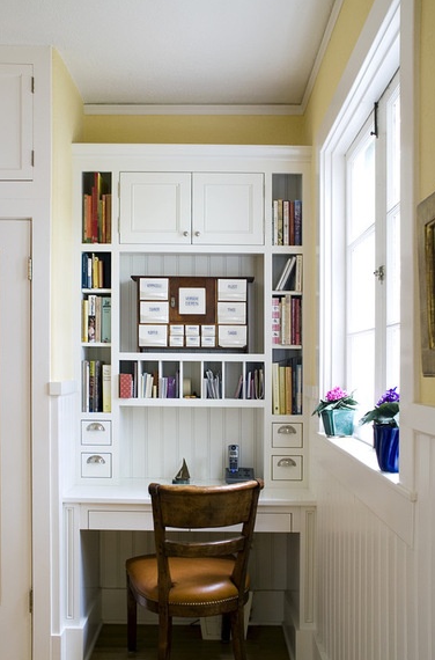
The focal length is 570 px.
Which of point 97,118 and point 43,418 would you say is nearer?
point 43,418

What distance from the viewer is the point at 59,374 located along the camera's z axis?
260 centimetres

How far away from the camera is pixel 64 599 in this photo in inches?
100

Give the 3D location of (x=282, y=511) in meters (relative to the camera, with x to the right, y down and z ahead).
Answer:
(0.30, 0.82, 2.56)

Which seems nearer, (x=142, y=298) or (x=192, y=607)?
(x=192, y=607)

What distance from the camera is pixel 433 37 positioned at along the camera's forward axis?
1.22m

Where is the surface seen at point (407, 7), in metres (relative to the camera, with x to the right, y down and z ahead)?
(0.44, -0.75, 1.34)

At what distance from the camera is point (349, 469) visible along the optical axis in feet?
6.10

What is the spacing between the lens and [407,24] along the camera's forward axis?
4.40 feet

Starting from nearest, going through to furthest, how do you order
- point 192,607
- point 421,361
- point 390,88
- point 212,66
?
point 421,361 → point 390,88 → point 192,607 → point 212,66

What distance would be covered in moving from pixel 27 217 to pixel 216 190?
904 mm

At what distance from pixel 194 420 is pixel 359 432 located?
3.55 feet

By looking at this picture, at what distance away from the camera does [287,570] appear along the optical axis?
3019 millimetres

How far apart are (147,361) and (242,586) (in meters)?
1.21

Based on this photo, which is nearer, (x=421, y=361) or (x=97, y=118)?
(x=421, y=361)

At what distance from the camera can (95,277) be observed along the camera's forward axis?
285 cm

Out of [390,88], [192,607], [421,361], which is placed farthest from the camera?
[192,607]

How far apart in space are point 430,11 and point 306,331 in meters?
1.70

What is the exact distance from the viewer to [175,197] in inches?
111

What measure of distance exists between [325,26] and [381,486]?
1810mm

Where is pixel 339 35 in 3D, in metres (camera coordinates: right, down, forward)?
(0.45, -1.09, 2.15)

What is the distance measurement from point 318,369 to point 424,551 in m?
1.35

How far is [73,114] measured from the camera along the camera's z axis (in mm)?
2866
